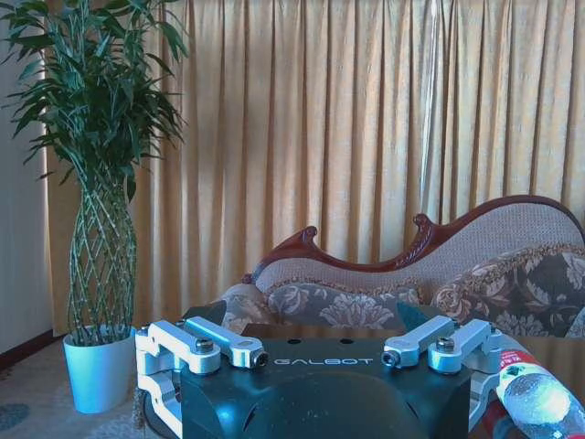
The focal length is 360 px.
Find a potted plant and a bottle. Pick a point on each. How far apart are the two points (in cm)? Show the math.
Potted plant: at (94, 95), depth ≈ 158.1 cm
Bottle: at (543, 409), depth ≈ 37.0 cm
Gap in the image plane ≈ 137.3 cm
Depth gap = 158.1 - 37.0 = 121.1 cm
Distance = √(gap in the image plane² + depth gap²) = √(137.3² + 121.1²) = 183.1 cm
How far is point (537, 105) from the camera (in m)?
2.269
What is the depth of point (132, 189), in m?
1.938
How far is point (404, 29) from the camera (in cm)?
224.4
